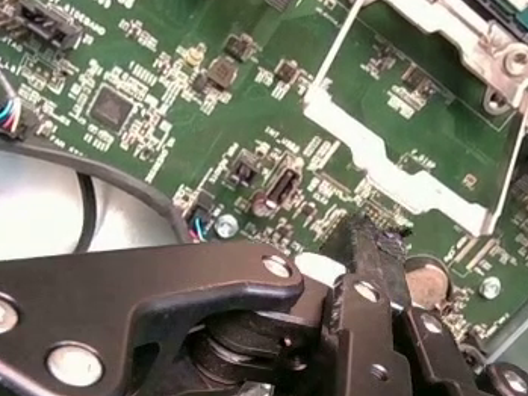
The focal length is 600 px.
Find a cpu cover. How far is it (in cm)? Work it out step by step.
Location: (378, 160)
Edge pixels: (309, 88), (475, 236)
Span in the image = √((475 − 309)² + (236 − 88)²) = 222 px
True span ≈ 7.9 cm
Distance = focal length × true span / span in the image = 600 × 7.9 / 222 = 21.4 cm
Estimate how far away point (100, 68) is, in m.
0.185
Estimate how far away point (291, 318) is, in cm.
11.8
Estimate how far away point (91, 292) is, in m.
0.082
